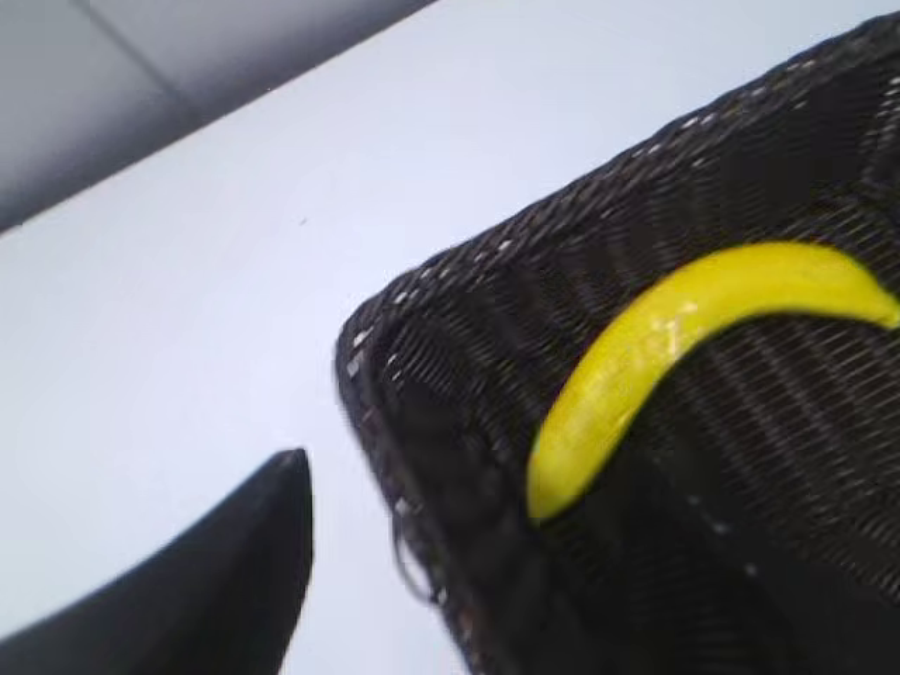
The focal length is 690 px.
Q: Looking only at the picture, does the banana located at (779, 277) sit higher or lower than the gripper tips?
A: higher
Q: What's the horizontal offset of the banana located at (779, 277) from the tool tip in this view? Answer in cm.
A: right 14.3 centimetres
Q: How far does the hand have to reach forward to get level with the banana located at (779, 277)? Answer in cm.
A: ~19.8 centimetres
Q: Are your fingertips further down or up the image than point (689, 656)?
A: up
